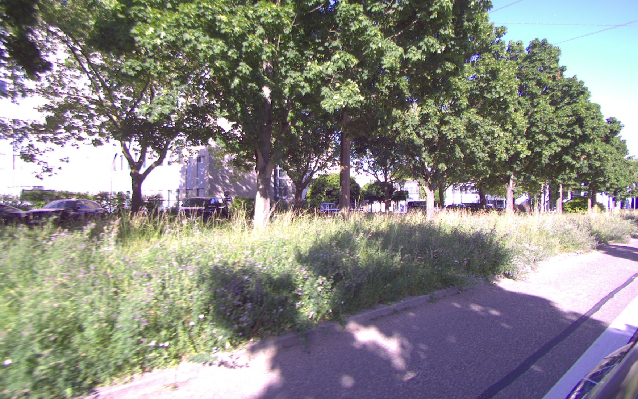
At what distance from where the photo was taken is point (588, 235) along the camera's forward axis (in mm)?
12071

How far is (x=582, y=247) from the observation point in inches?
425

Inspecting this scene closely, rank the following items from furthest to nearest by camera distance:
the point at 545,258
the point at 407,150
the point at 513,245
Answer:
1. the point at 407,150
2. the point at 545,258
3. the point at 513,245

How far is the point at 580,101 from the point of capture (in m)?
24.8

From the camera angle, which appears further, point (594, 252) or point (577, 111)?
point (577, 111)

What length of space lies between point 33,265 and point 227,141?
9254 mm

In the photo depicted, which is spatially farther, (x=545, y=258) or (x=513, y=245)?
(x=545, y=258)

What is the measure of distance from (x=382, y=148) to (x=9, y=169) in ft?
161

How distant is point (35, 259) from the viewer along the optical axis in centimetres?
381

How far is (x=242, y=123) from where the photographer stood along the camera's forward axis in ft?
37.3

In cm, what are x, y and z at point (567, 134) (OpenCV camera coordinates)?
(1901, -481, 2836)

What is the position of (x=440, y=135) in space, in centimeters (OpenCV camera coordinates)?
(600, -306, 1818)

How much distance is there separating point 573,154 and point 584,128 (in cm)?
234

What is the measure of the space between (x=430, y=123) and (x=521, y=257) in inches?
442

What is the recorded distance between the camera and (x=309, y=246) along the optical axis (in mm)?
5554

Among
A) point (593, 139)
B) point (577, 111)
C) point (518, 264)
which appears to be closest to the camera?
point (518, 264)

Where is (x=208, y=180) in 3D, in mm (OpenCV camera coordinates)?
(-10714, -1744, 34506)

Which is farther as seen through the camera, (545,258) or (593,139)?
(593,139)

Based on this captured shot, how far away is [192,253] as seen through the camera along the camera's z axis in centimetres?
522

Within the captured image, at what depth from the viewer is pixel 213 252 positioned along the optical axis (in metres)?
5.52

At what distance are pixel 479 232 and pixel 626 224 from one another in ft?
42.9

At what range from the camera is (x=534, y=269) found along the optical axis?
8.18 metres

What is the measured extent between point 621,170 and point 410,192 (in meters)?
23.7
